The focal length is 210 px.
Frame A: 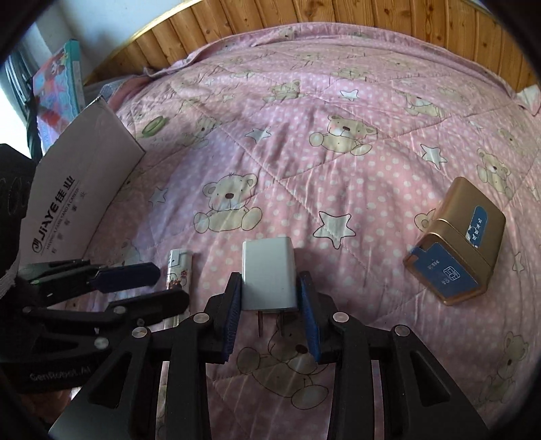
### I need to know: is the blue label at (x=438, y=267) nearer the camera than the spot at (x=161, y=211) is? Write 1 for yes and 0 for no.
1

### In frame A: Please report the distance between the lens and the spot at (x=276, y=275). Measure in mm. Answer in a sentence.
The estimated depth of the spot at (x=276, y=275) from the camera is 106 millimeters.

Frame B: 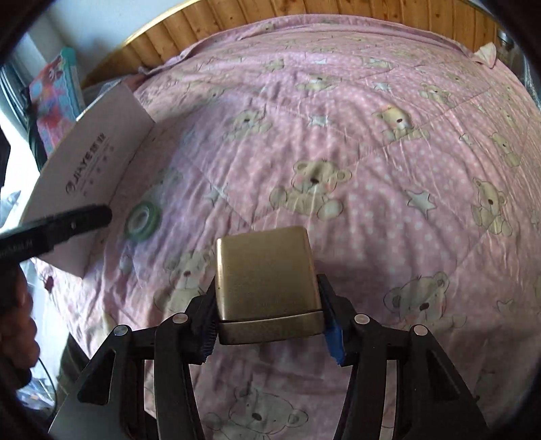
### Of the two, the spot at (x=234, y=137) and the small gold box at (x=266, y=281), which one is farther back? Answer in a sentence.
Of the two, the spot at (x=234, y=137) and the small gold box at (x=266, y=281), the farther is the spot at (x=234, y=137).

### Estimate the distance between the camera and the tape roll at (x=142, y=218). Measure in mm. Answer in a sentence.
Relative to the camera, the tape roll at (x=142, y=218) sits at a depth of 208 millimeters.

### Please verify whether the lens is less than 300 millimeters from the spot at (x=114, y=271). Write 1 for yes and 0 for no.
1

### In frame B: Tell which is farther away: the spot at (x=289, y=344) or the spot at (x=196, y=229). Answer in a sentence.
Comparing the spot at (x=196, y=229) and the spot at (x=289, y=344), the more distant object is the spot at (x=196, y=229).

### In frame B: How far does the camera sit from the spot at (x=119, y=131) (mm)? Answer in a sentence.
The spot at (x=119, y=131) lies at roughly 244 millimeters from the camera.

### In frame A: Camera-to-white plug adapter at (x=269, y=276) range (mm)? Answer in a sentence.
The camera sees the white plug adapter at (x=269, y=276) at a depth of 106 millimeters.

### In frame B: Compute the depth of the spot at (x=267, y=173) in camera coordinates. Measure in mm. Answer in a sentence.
The spot at (x=267, y=173) lies at roughly 183 millimeters from the camera.

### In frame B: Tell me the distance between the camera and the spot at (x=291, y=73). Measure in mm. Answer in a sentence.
The range from the camera to the spot at (x=291, y=73) is 266 millimeters.

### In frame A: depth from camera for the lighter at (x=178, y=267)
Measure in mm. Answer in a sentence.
The estimated depth of the lighter at (x=178, y=267) from the camera is 146 millimeters.

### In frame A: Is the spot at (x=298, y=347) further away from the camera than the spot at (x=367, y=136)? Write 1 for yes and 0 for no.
0

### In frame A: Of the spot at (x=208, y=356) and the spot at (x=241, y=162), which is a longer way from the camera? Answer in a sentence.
Between the spot at (x=208, y=356) and the spot at (x=241, y=162), the more distant from the lens is the spot at (x=241, y=162).

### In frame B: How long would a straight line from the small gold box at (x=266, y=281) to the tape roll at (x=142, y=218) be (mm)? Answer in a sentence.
The real-world distance between the small gold box at (x=266, y=281) and the tape roll at (x=142, y=218) is approximately 189 millimeters.

